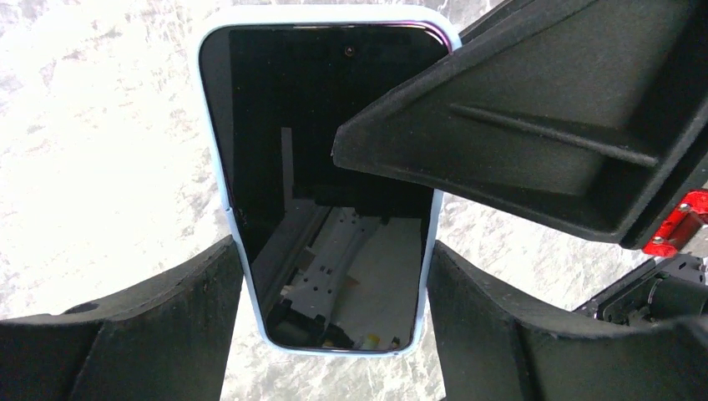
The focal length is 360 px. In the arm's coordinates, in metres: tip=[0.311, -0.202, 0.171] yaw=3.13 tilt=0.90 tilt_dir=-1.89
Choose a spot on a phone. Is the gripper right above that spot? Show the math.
Phone: pixel (332, 225)
Spot straight below the gripper: (338, 245)
Error right in the image ≈ -0.008 m
Error up in the image ≈ 0.010 m
Image right, in the arm's axes = (cos(yaw), sin(yaw)) = (cos(3.13), sin(3.13)) = (-1.000, 0.012)
Image up, in the arm's axes = (-sin(yaw), cos(yaw)) = (-0.012, -1.000)
Move = error right × image right + error up × image up = -0.008 × (-1.000, 0.012) + 0.010 × (-0.012, -1.000) = (0.008, -0.010) m
Goal = tip + move = (0.311, -0.202) + (0.008, -0.010) = (0.319, -0.212) m
Distance to move = √(0.008² + (-0.010)²) = 0.013 m
Lined up (within 0.02 m)? 0.013 < 0.02, so yes
